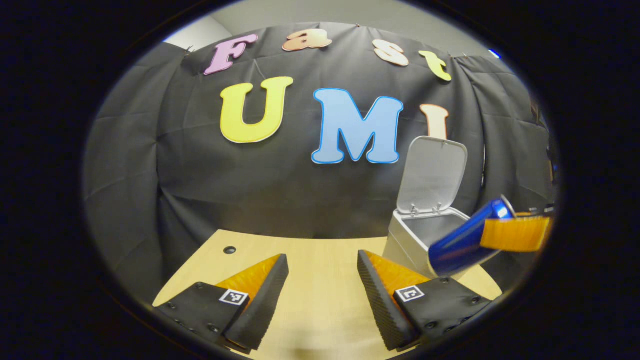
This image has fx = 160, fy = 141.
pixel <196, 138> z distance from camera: 21 in
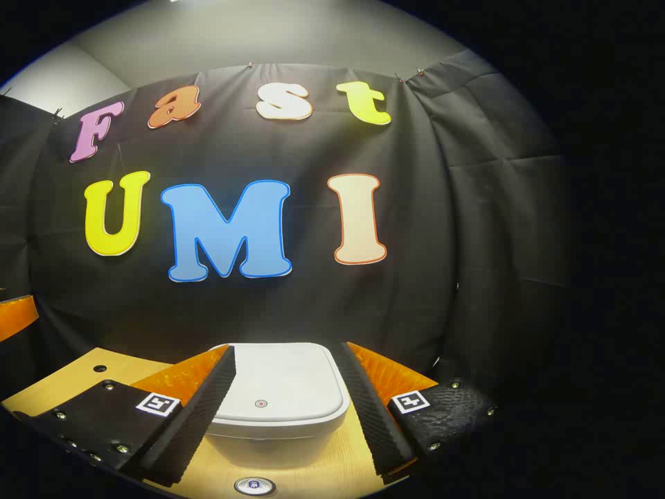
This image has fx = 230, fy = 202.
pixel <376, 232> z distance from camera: 27 in
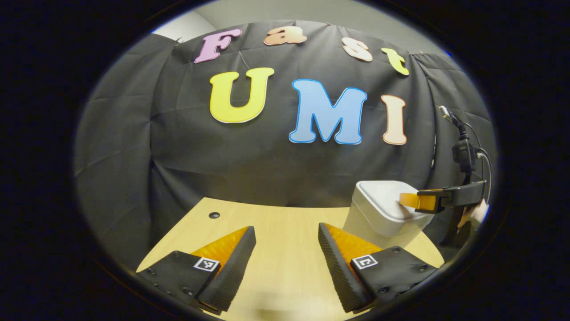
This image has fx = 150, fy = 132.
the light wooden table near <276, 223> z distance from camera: 24 in
